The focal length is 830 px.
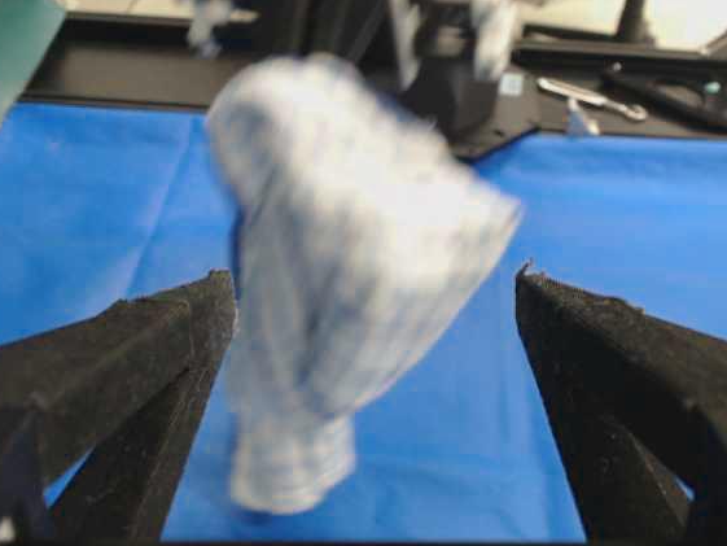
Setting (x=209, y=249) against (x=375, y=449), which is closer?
(x=375, y=449)

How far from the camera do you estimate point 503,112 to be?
2.450 ft

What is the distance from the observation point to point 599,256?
0.618 metres

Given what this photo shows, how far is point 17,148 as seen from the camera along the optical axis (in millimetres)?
706

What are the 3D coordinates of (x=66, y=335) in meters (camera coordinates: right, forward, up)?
(-0.043, 0.121, -0.009)

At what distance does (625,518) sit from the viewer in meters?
0.123

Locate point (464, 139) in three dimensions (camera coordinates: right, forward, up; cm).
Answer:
(8.7, 70.8, 11.5)

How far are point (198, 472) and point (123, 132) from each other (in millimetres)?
376

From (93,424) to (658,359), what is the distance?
0.238 ft

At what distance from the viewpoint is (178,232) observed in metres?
0.625

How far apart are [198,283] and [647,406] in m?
0.084

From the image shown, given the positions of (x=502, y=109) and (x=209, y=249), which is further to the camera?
(x=502, y=109)

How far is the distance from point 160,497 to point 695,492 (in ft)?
0.265

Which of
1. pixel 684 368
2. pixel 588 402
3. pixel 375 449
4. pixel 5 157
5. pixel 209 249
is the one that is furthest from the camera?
pixel 5 157

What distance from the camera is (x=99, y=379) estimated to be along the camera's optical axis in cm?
10.5

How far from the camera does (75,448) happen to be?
10.0 cm

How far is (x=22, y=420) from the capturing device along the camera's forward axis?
92mm

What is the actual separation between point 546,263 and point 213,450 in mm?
282

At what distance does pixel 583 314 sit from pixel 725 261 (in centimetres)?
54.4

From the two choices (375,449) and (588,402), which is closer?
(588,402)

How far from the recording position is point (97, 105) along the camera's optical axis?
0.770 meters

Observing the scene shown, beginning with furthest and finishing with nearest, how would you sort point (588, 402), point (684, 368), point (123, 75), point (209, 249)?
point (123, 75) → point (209, 249) → point (588, 402) → point (684, 368)

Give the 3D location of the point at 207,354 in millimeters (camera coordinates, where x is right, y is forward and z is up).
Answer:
(-29, 152, -15)
